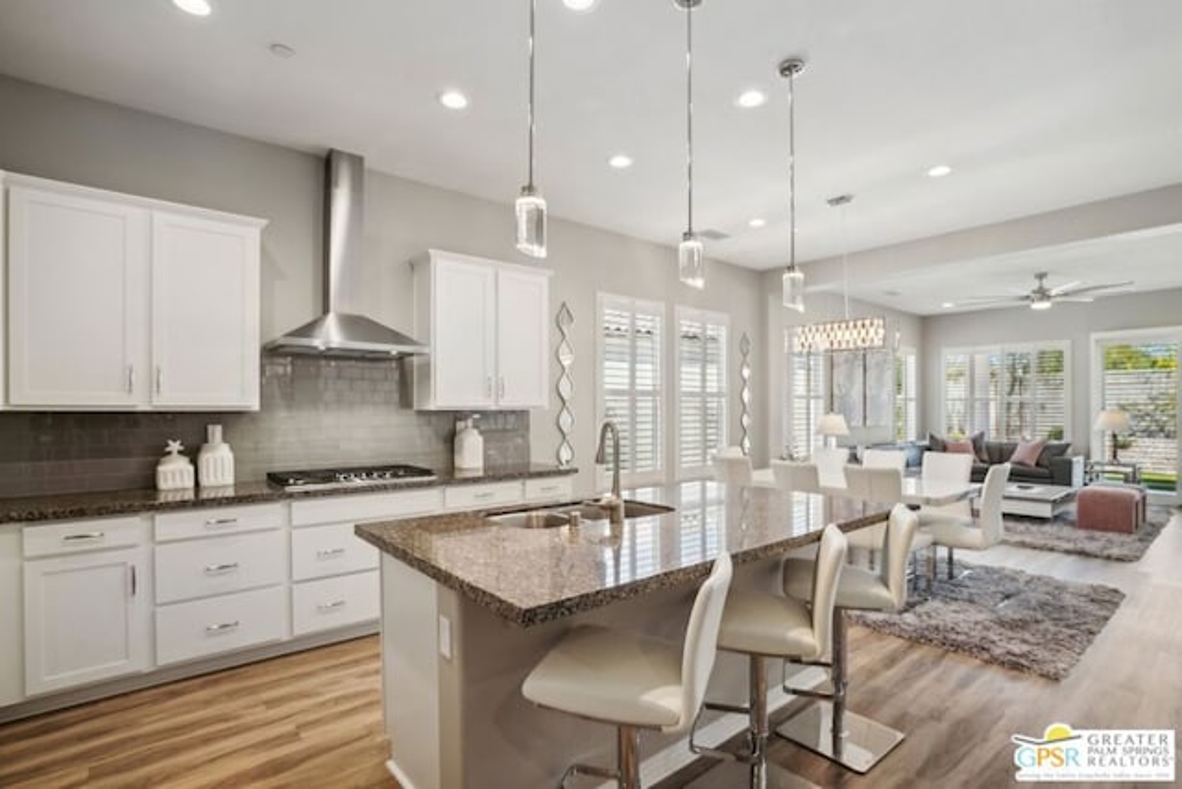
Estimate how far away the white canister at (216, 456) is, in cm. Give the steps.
Edge pixels: (214, 423), (217, 488)
True span ≈ 36.7 cm
Apparent span = √((217 - 214)² + (488 - 423)²) = 65 px
Focal length ≈ 580 px
Distance from the camera = focal length × true span / apparent span = 580 × 36.7 / 65 = 327.5 cm
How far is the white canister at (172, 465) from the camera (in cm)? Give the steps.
Edge pixels: (174, 439), (174, 491)
True span ≈ 28.5 cm
Apparent span = 491 - 439 = 52 px
Distance from the camera = focal length × true span / apparent span = 580 × 28.5 / 52 = 317.9 cm
